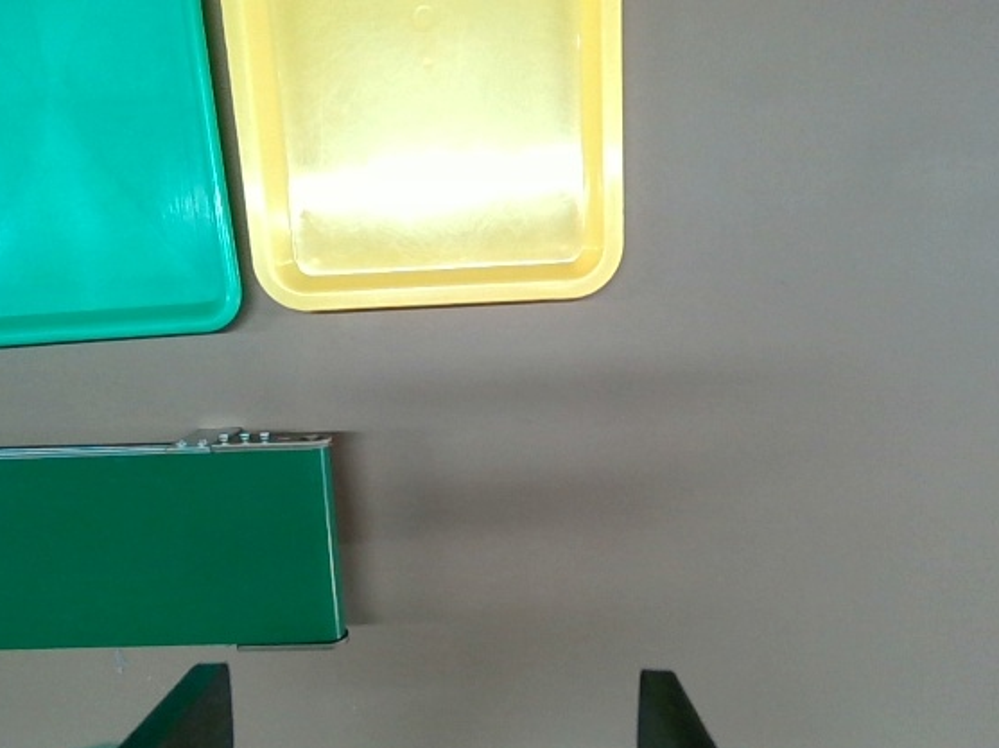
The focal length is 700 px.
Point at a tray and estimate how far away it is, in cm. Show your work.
Position in the image: (433, 142)
Edges: (241, 155), (621, 155)
Span in pixels = 621 - 241 = 380 px
Physical span ~ 26.6 cm
Distance from the camera = focal length * physical span / span in pixels = 700 * 26.6 / 380 = 49.0 cm
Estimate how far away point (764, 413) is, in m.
0.543
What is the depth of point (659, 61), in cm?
48.6
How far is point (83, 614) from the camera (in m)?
0.511
